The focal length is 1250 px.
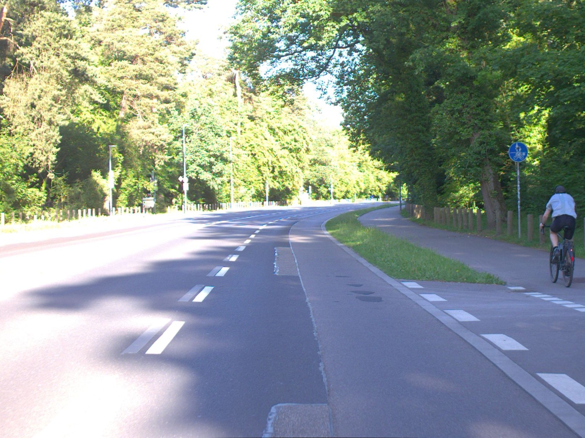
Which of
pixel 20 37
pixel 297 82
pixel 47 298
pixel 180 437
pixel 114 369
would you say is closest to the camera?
pixel 180 437

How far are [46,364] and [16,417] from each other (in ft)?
8.84

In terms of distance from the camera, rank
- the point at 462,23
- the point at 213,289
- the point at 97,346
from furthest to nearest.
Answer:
the point at 462,23 > the point at 213,289 > the point at 97,346

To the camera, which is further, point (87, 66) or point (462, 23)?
point (87, 66)

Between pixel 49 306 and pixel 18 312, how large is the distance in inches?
30.1

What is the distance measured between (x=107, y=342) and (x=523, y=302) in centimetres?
740

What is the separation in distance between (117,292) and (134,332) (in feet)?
18.7

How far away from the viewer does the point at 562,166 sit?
50368 mm

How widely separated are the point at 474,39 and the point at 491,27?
88 centimetres

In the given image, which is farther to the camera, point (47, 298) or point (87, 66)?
point (87, 66)

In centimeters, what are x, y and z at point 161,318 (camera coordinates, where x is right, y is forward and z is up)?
(-162, 1550, -122)

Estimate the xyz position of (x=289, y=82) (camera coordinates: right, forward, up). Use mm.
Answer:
(-168, 63540, 6884)

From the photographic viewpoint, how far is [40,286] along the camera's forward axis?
21110 millimetres

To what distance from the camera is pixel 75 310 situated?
16.7 metres

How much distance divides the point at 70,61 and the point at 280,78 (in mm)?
10745

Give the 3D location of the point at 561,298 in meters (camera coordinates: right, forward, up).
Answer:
(4.01, 18.66, -1.17)

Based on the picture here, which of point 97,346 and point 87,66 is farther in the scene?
point 87,66

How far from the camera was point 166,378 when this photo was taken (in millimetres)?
10507

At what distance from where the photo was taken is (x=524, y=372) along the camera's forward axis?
10.7m

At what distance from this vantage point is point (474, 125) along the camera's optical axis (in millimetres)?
43127

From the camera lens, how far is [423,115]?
59.4 meters

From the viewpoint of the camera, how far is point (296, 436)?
799cm

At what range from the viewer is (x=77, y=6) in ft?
228
